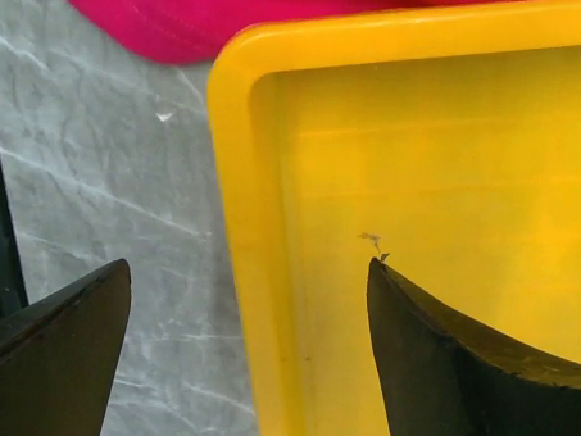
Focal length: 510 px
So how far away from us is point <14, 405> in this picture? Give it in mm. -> approximately 80 millimeters
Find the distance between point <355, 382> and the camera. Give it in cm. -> approximately 27 centimeters
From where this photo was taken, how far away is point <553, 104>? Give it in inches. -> approximately 8 inches
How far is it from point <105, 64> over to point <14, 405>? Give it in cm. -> approximately 15 centimeters
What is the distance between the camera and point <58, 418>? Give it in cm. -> approximately 10 centimeters
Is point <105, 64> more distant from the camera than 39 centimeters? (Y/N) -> N
